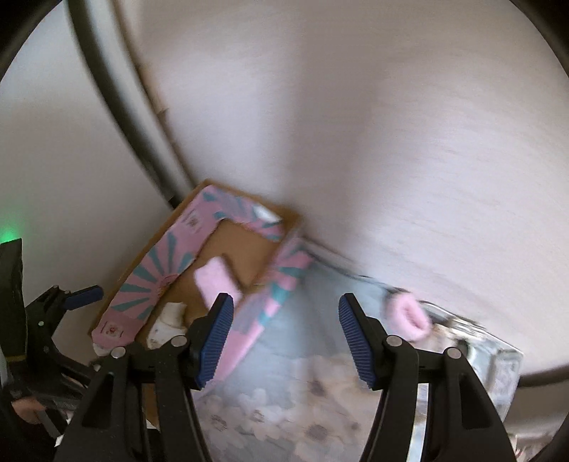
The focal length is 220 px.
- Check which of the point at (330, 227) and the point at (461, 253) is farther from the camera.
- the point at (330, 227)
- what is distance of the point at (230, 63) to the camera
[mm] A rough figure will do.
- 135 mm
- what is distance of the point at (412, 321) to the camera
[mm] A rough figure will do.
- 254 mm
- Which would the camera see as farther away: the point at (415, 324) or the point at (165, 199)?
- the point at (165, 199)
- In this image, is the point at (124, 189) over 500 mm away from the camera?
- no
